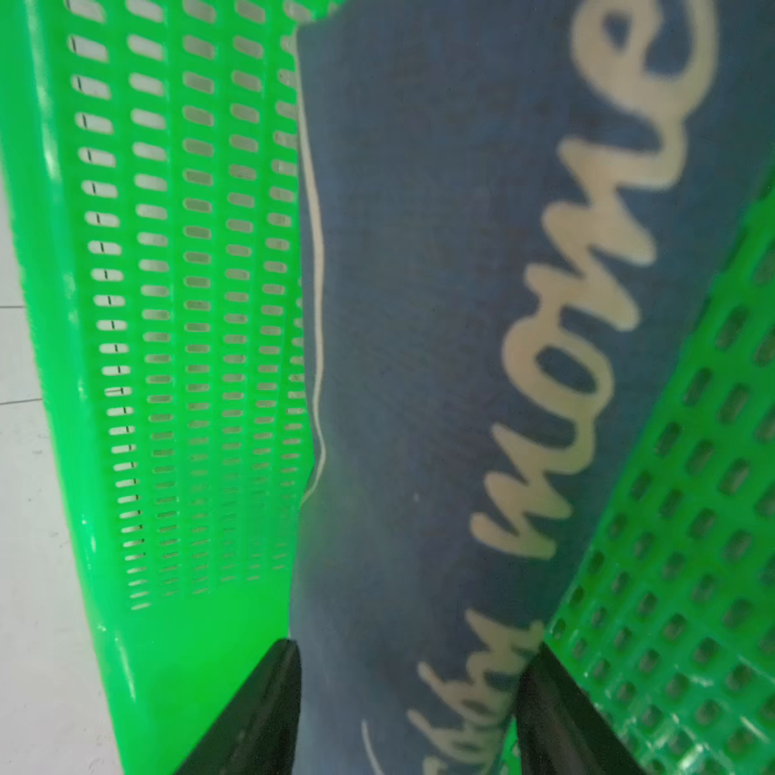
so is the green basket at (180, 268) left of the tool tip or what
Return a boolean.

True

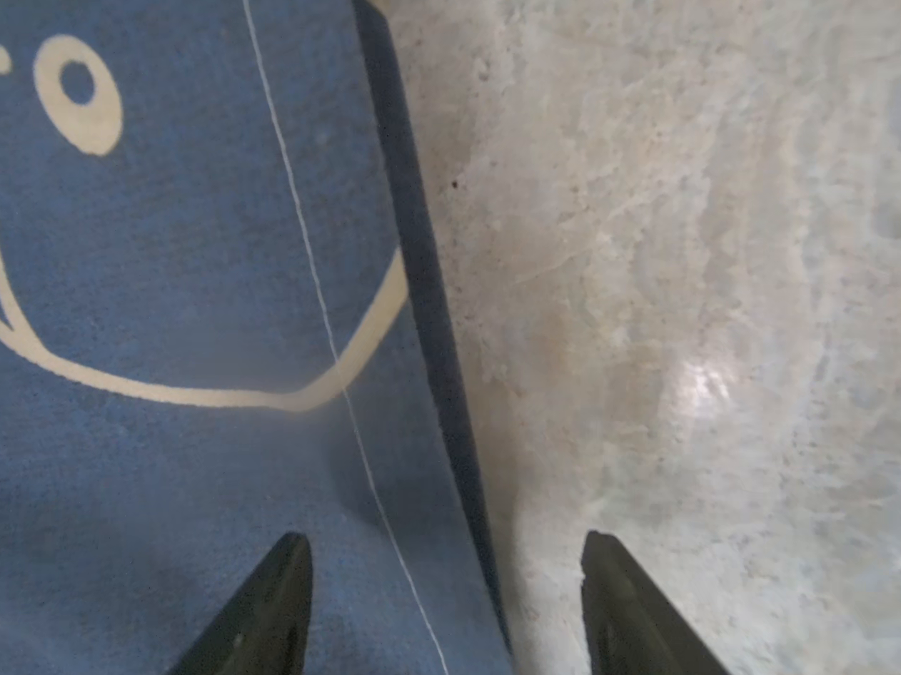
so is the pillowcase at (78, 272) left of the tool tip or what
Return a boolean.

True

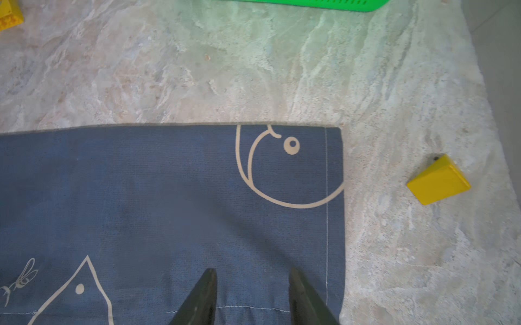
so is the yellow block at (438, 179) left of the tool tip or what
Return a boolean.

False

